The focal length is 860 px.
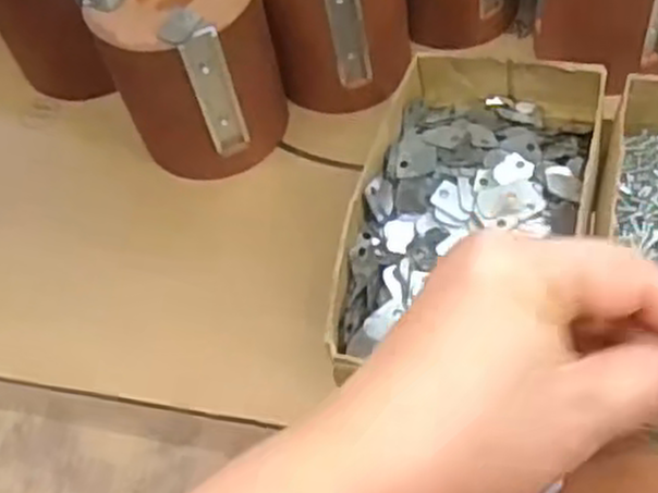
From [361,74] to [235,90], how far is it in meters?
0.072

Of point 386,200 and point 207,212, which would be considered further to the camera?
point 207,212

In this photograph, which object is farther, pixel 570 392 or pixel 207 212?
pixel 207 212

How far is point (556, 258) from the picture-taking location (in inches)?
8.22

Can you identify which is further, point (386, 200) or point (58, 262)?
point (58, 262)

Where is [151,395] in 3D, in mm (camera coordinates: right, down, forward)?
(-79, 67, 415)

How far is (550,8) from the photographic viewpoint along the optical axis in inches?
17.24

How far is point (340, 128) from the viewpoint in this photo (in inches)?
19.42

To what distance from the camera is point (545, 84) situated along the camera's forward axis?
408mm

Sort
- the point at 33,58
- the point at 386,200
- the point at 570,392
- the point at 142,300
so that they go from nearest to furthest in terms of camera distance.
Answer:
the point at 570,392 → the point at 386,200 → the point at 142,300 → the point at 33,58

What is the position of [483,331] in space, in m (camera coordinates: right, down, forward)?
(0.037, 0.021, 0.209)

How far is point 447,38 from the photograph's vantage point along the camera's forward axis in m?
0.486

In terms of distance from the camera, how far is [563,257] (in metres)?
0.210

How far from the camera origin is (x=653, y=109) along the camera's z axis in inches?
16.00

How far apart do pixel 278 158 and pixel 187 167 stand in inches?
1.85

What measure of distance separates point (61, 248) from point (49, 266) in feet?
0.035

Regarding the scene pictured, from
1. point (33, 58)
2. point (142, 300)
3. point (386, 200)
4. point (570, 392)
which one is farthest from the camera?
point (33, 58)

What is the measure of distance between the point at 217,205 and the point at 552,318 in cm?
27.4

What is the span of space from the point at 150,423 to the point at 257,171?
135mm

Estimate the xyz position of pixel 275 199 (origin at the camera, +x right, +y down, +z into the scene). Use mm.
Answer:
(-27, -25, 449)

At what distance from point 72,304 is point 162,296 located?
46mm

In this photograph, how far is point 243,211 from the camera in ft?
1.480

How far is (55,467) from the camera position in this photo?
0.411 m
